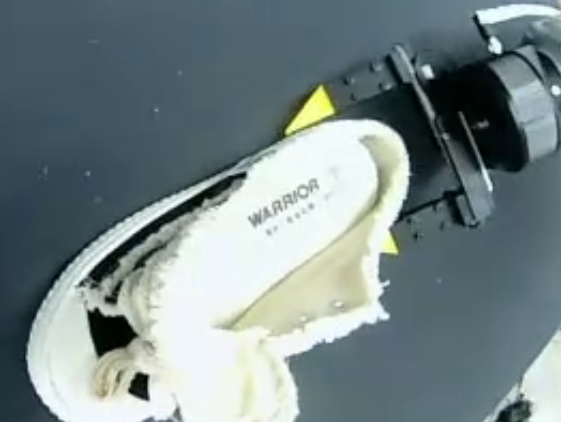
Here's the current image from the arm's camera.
Prompt: Which of point (x=461, y=305) and point (x=33, y=416) is the camera farther from?
Response: point (x=461, y=305)

Prompt: what depth is the shoe at (x=219, y=290) at
In cm, please. Digits only.
Response: 26.2

Prompt: Say how far point (x=461, y=305) is from the shoe at (x=219, y=290). In cm, please. Digits only.
Response: 21.9

Prompt: Measure point (x=22, y=313) to point (x=330, y=22), straight line. In cm, please. Digits only.
Response: 29.8

